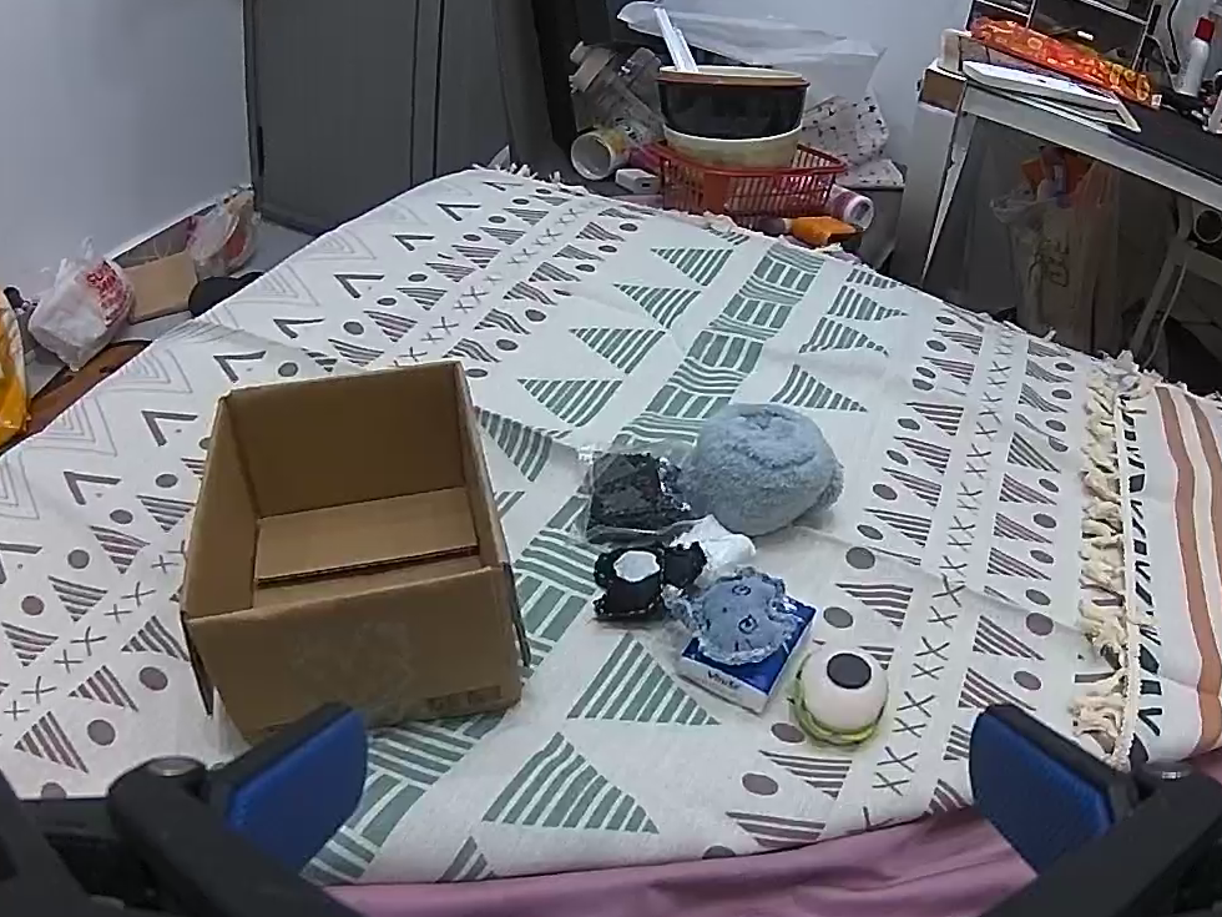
Query: Imagine someone sliding the cardboard box near <387, 606> over to the fluffy blue plush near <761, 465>. Right or left, in the image?
1. left
2. right
Result: 2.
Query: Estimate the width of the fluffy blue plush: is it below 50 mm?
1. No
2. Yes
Result: 1.
Query: If the robot picked up the fluffy blue plush, which way would it have to carry it in the image to reach the cardboard box near <387, 606>, down or up?
1. up
2. down
Result: 2.
